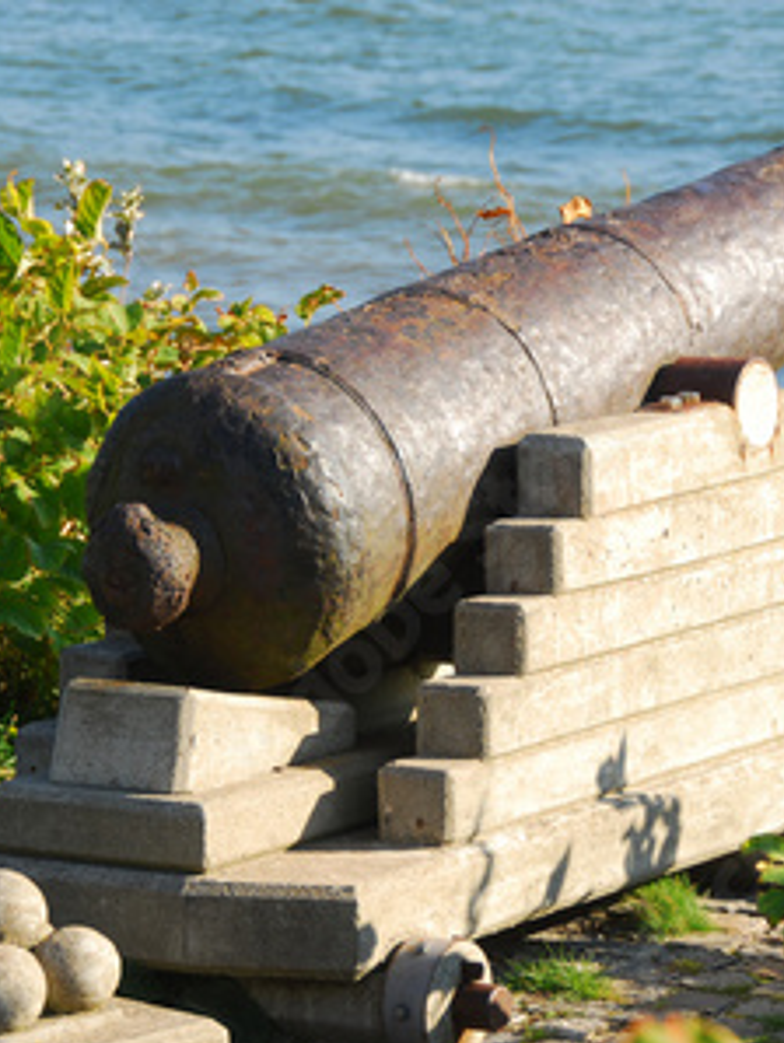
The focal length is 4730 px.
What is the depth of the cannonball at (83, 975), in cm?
830.5
